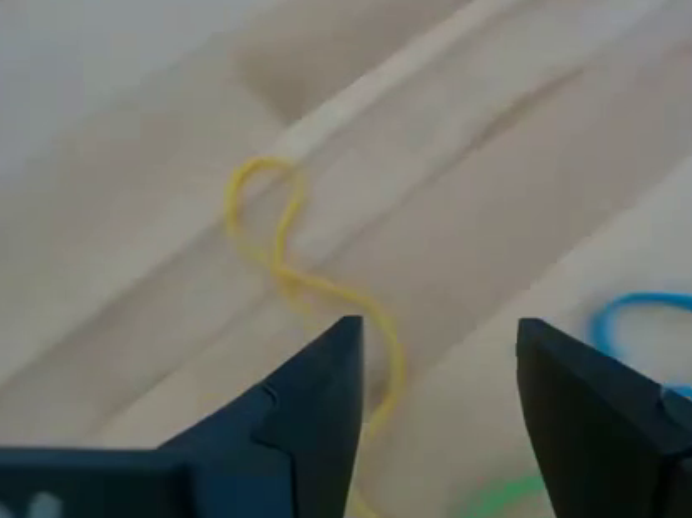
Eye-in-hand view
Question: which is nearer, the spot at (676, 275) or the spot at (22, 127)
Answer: The spot at (676, 275) is nearer.

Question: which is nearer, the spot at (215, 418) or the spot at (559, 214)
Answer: The spot at (215, 418) is nearer.

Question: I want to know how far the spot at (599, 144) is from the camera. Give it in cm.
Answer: Depth: 18.0 cm.

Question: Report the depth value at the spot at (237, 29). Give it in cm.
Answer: It's about 20.0 cm away.

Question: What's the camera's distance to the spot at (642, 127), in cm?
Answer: Maybe 18.1 cm.

